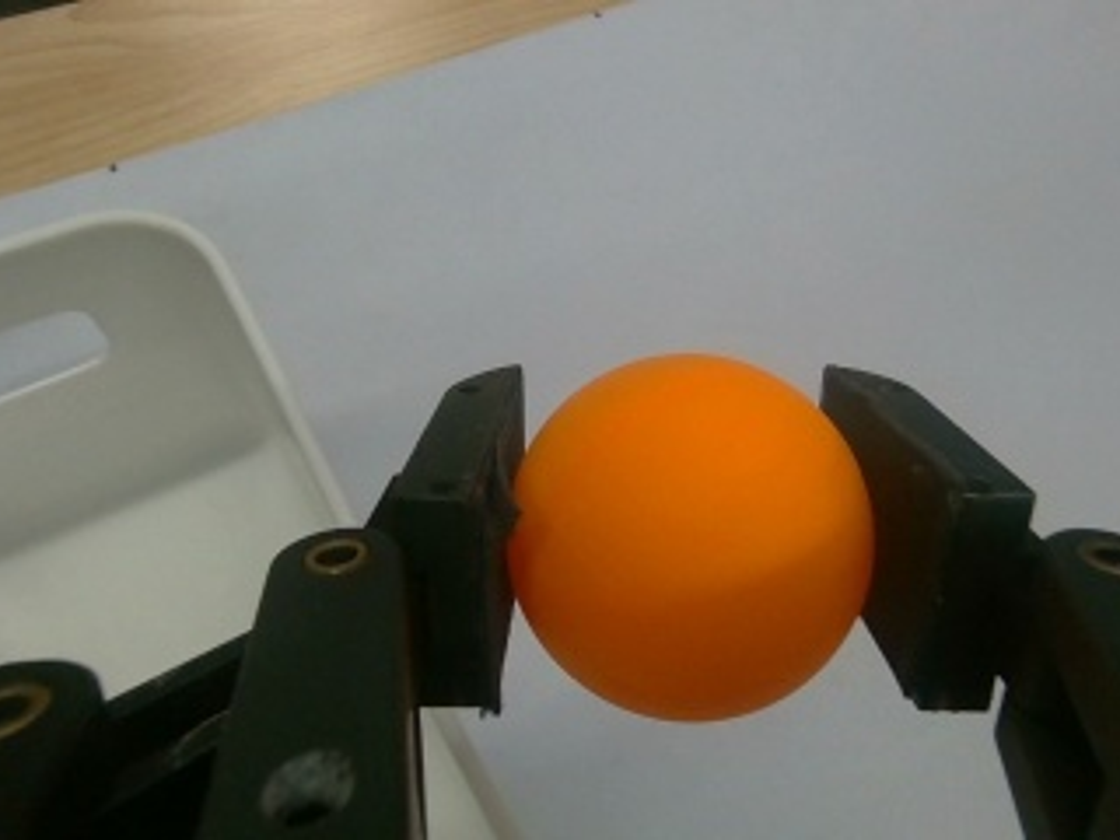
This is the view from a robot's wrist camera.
the orange ball depth value (cm): 8.0
the orange ball width (real) (cm): 4.1
